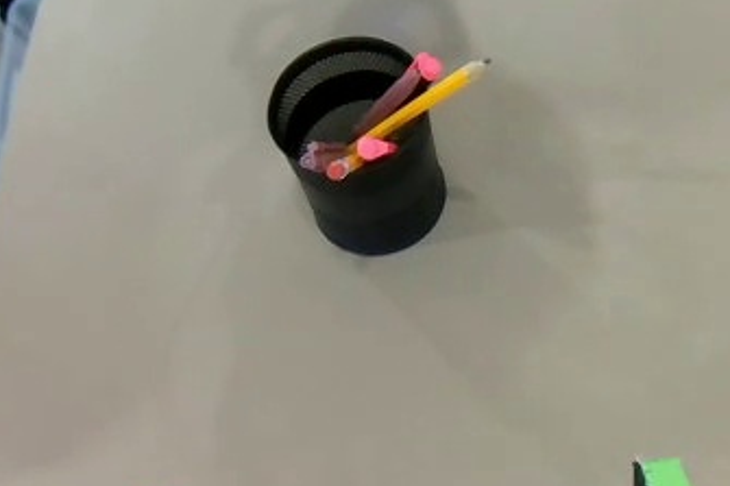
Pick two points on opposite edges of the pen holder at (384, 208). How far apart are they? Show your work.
Actual span ~ 12.4 cm
Edge pixels: (325, 45), (386, 254)
Span in the image = sqrt((386 - 325)**2 + (254 - 45)**2) = 218 px
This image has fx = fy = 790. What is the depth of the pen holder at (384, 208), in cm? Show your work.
Distance from the camera = focal length * actual span / span in the image = 790 * 12.4 / 218 = 44.9 cm
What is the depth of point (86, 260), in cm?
49.1
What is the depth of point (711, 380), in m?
0.409
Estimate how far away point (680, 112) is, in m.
0.472
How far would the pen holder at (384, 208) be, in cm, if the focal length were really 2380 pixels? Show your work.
Distance from the camera = focal length * actual span / span in the image = 2380 * 12.4 / 218 = 135.4 cm
